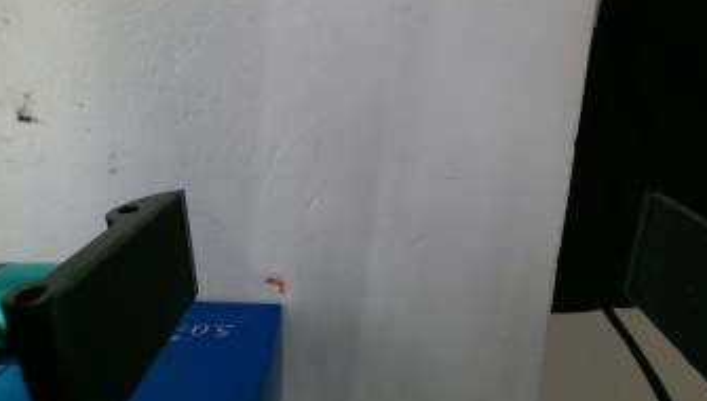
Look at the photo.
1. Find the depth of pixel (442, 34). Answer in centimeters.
20.9 centimeters.
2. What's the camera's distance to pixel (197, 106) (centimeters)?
21.1 centimeters.
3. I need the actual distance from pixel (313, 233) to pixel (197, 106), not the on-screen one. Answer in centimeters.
8.0 centimeters.
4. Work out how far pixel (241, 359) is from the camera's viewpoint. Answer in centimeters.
18.5 centimeters.
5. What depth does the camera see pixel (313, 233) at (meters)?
0.227 meters.
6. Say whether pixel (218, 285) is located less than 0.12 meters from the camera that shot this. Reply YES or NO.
NO.
